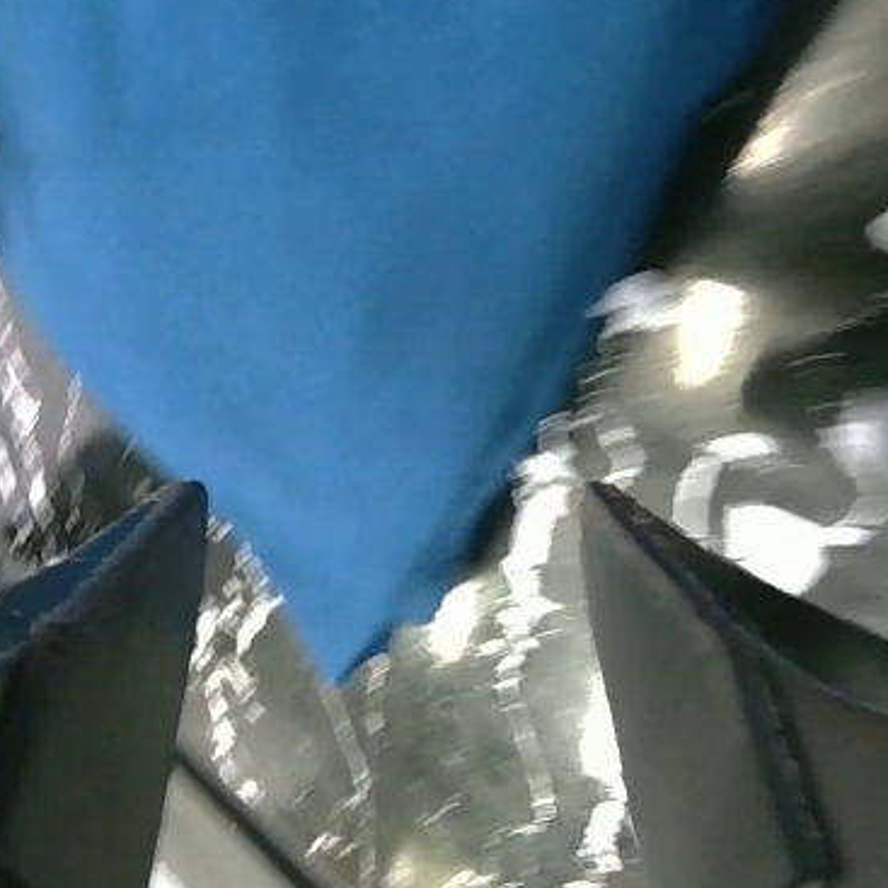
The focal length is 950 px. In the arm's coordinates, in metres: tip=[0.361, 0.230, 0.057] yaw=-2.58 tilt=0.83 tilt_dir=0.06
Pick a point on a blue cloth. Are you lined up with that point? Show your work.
Blue cloth: pixel (339, 73)
Going straight down, the gripper lands at: (520, 423)
Offset right in the image ≈ -0.035 m
Offset up in the image ≈ 0.057 m
Image right, in the arm's axes = (cos(yaw), sin(yaw)) = (cos(-2.58), sin(-2.58)) = (-0.846, -0.533)
Image up, in the arm's axes = (-sin(yaw), cos(yaw)) = (0.533, -0.846)
Move = offset right * image right + offset up * image up = -0.035 * (-0.846, -0.533) + 0.057 * (0.533, -0.846) = (0.060, -0.030) m
Target = tip + move = (0.361, 0.230) + (0.060, -0.030) = (0.421, 0.200) m
Distance to move = sqrt(0.060^2 + (-0.030)^2) = 0.067 m
Lined up (within 0.02 m)? 0.067 >= 0.02, so no
